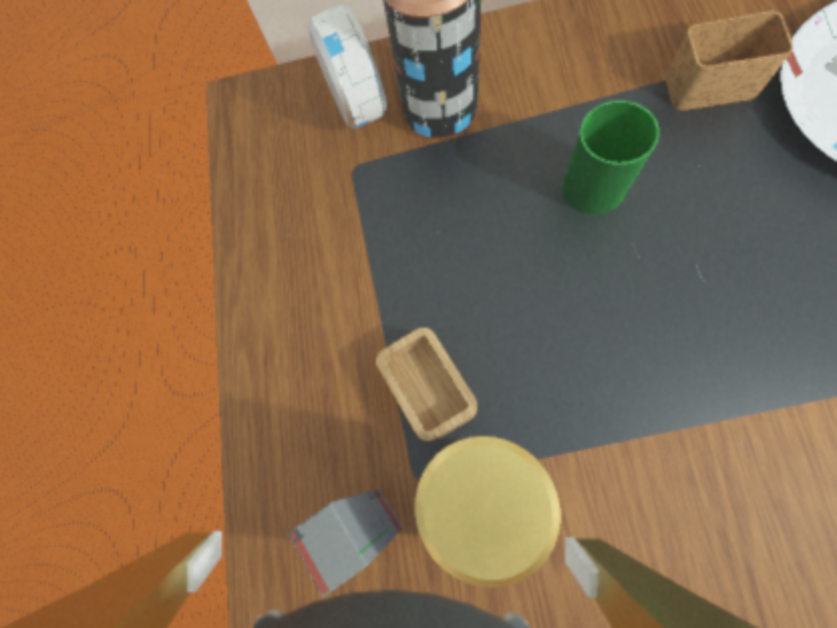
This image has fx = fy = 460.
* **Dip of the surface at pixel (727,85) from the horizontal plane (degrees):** 90
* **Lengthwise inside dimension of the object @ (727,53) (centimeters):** 6.2
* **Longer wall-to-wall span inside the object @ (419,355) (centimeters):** 6.2
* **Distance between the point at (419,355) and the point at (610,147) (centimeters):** 21.8
